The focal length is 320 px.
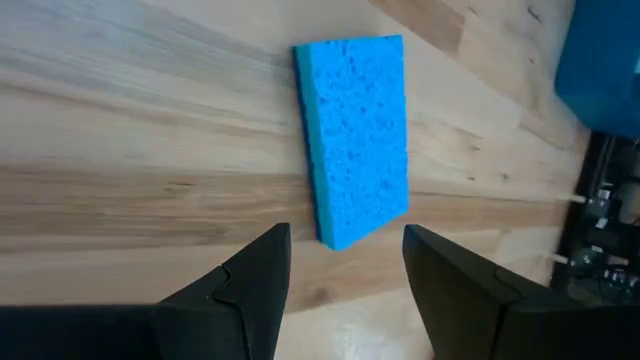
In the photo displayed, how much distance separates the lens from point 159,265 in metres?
0.133

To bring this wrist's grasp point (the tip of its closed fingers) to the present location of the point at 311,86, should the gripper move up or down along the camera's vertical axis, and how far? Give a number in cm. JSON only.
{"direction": "up", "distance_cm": 6.2}

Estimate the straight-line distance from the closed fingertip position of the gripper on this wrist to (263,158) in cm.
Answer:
6.6

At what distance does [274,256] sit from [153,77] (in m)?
0.085

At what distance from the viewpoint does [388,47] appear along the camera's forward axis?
0.548 feet

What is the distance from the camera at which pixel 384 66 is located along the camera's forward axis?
0.168m

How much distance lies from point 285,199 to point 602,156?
2.060 feet

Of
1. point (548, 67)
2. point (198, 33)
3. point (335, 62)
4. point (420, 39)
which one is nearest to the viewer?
point (198, 33)

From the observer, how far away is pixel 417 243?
0.092 metres

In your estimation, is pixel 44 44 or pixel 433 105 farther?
pixel 433 105

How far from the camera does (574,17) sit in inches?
14.63

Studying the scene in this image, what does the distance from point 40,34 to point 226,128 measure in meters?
0.065

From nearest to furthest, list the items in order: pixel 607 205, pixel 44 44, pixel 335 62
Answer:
pixel 44 44, pixel 335 62, pixel 607 205

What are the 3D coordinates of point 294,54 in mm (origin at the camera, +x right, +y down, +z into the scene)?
(-13, -61, 153)

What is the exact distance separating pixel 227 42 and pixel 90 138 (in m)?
0.063

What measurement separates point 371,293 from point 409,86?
146 millimetres

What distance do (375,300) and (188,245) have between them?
0.496 feet

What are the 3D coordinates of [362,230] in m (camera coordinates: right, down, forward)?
(0.023, 0.027, 0.185)

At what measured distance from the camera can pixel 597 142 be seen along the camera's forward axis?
0.553 m

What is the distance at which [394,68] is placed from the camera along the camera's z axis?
173 mm

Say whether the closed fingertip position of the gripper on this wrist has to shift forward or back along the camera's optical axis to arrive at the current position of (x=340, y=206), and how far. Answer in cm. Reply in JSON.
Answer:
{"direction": "forward", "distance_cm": 5.9}

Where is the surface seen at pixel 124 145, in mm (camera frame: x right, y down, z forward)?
(-72, -14, 117)

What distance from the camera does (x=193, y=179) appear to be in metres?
0.135

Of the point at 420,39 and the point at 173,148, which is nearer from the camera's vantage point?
the point at 173,148

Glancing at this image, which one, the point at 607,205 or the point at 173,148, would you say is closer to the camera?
the point at 173,148

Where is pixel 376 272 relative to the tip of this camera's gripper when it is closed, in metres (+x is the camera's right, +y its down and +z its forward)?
(0.029, 0.045, 0.122)

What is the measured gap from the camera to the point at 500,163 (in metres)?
0.331
